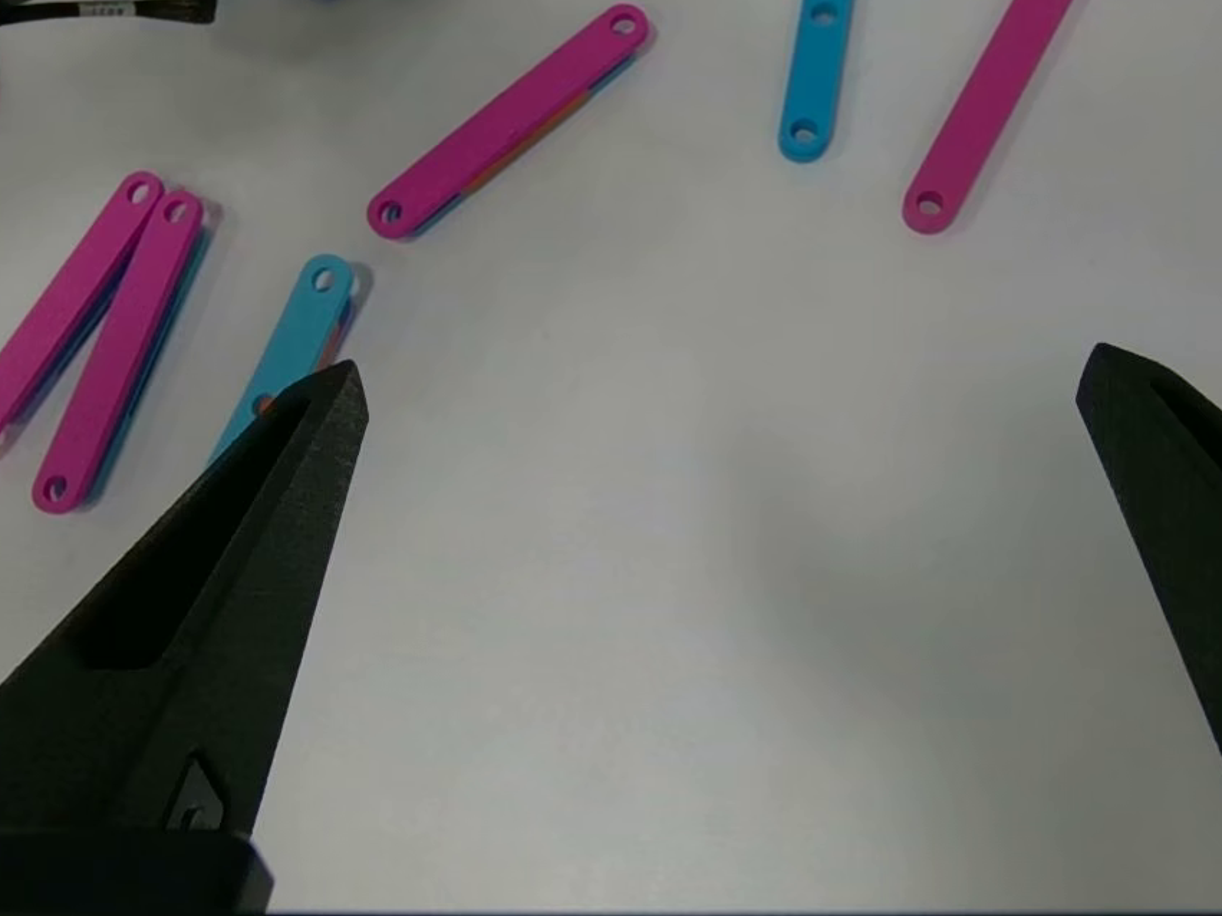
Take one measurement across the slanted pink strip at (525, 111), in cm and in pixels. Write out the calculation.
Real size: about 12.9 cm
Endpoints: (376, 232), (646, 15)
Apparent size = sqrt((646 - 376)^2 + (232 - 15)^2) = 346 px
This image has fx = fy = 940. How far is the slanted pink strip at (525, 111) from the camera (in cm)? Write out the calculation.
Depth = focal length * real size / apparent size = 940 * 12.9 / 346 = 35.0 cm
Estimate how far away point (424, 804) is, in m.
0.287
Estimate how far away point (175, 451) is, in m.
0.339
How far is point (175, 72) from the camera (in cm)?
39.4
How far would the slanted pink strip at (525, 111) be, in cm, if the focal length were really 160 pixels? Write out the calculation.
Depth = focal length * real size / apparent size = 160 * 12.9 / 346 = 6.0 cm
